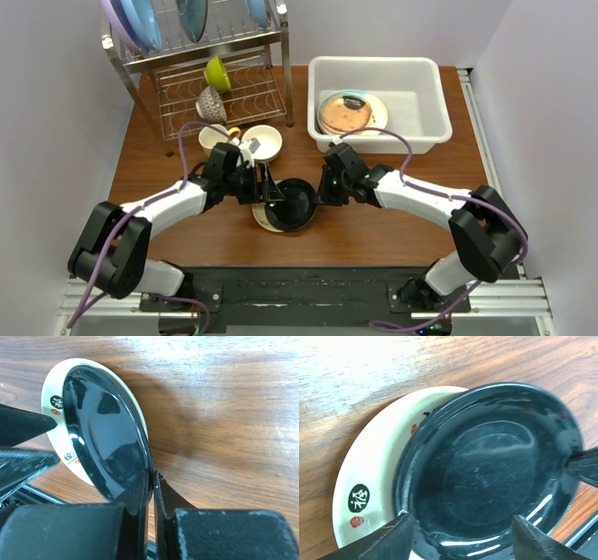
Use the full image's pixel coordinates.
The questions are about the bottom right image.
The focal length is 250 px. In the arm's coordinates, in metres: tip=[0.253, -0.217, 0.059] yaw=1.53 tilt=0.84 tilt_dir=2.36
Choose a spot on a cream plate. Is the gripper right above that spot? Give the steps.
Cream plate: at (363, 476)
Spot straight below the gripper: (437, 504)
Error right in the image ≈ -0.044 m
Error up in the image ≈ 0.025 m
Image right, in the arm's axes = (cos(yaw), sin(yaw)) = (cos(1.53), sin(1.53)) = (0.041, 0.999)
Image up, in the arm's axes = (-sin(yaw), cos(yaw)) = (-0.999, 0.041)
Move = error right × image right + error up × image up = -0.044 × (0.041, 0.999) + 0.025 × (-0.999, 0.041) = (-0.027, -0.043) m
Target = tip + move = (0.253, -0.217) + (-0.027, -0.043) = (0.226, -0.260) m
Length of the move = √((-0.027)² + (-0.043)²) = 0.051 m
Lined up (within 0.02 m)? 0.051 ≥ 0.02, so no
